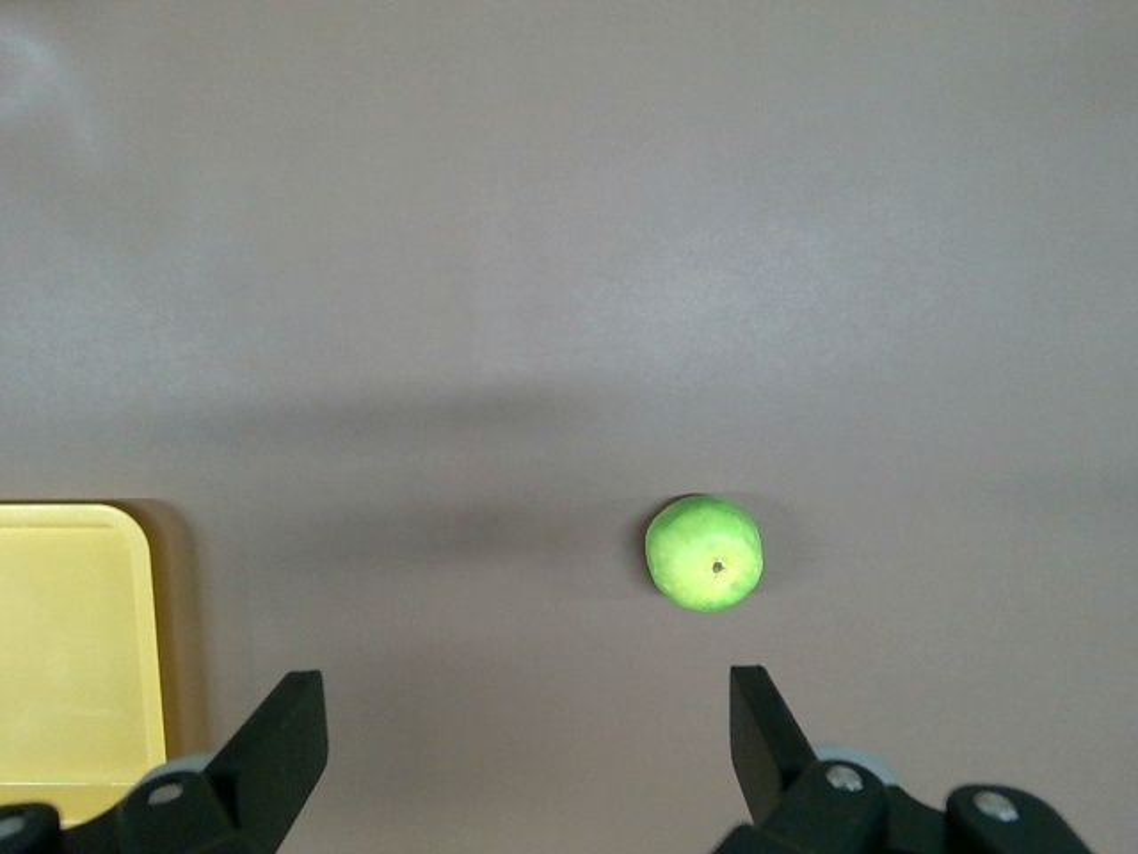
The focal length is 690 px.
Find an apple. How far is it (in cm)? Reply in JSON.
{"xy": [706, 554], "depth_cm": 44.5}
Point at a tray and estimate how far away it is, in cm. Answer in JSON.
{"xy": [72, 643], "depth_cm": 54.1}
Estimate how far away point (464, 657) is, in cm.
53.2
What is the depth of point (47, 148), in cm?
50.0
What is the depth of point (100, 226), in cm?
50.5
